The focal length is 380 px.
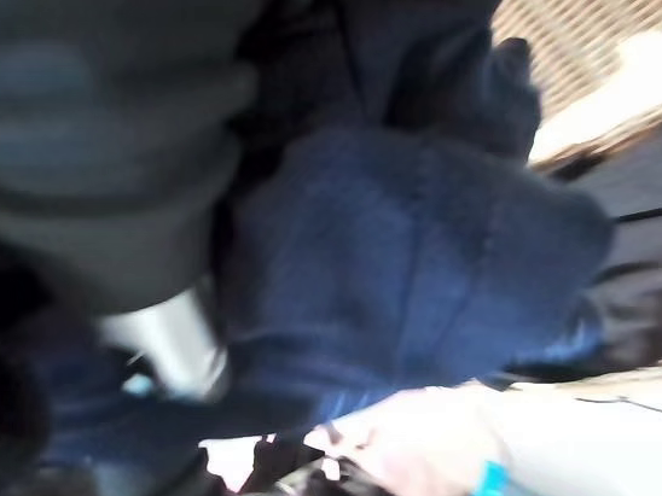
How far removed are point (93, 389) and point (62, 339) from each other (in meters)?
0.017

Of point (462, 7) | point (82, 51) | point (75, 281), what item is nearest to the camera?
point (82, 51)

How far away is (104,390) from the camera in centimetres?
9.9

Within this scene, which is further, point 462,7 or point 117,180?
point 462,7

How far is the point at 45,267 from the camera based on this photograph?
6.6 centimetres

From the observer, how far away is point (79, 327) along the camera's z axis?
95mm

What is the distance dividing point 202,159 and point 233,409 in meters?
0.078

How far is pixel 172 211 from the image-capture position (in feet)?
0.209

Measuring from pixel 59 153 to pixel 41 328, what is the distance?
64 mm

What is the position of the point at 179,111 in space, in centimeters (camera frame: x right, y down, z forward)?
(-2.2, -2.0, 5.5)

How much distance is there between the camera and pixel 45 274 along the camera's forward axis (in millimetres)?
68

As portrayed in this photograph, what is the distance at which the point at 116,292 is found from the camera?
7.1cm

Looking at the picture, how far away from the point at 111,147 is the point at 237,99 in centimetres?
2.2

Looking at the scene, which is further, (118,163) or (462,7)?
(462,7)

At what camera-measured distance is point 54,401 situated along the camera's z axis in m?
0.094

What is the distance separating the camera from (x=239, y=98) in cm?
6.4

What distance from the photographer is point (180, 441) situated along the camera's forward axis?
11.6 cm

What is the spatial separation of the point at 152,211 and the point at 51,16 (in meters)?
0.029

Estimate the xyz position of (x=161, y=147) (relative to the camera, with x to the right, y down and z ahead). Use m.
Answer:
(-0.026, -0.015, 0.056)

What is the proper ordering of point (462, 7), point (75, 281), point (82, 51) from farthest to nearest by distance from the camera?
1. point (462, 7)
2. point (75, 281)
3. point (82, 51)

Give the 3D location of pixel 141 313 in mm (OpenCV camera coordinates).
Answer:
(-39, 14, 75)

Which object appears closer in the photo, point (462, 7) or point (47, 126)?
point (47, 126)

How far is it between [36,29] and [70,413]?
0.099 m
